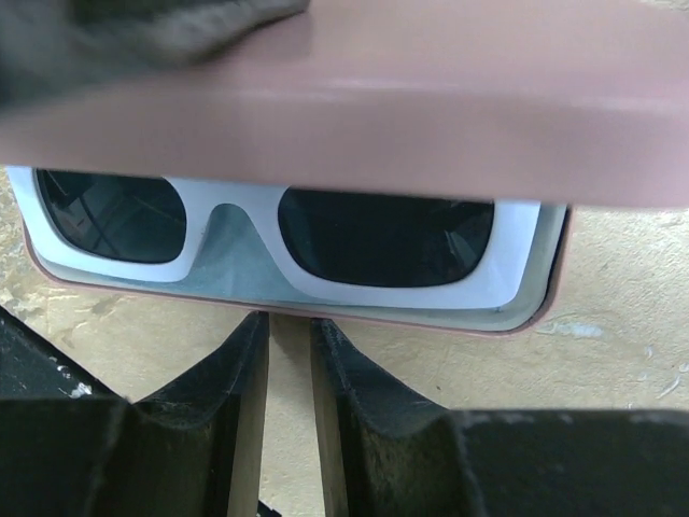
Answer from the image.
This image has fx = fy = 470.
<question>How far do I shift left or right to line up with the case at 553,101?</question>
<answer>3.3 centimeters to the right or so.</answer>
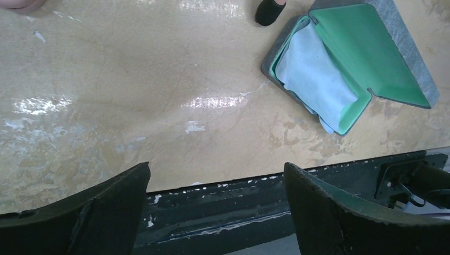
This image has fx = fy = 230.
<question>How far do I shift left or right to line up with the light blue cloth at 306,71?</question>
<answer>9.2 centimeters to the right or so.</answer>
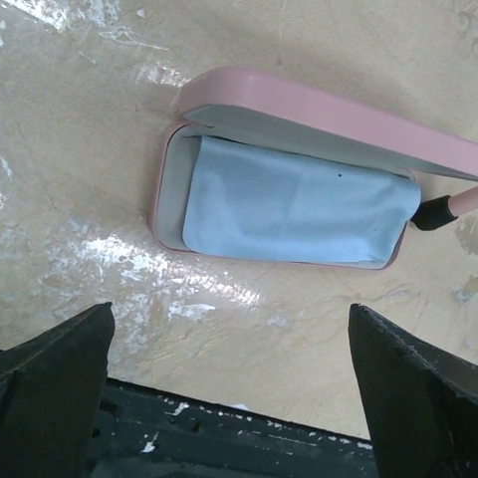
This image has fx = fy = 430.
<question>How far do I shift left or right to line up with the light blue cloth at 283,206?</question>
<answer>2.5 centimeters to the right or so.</answer>
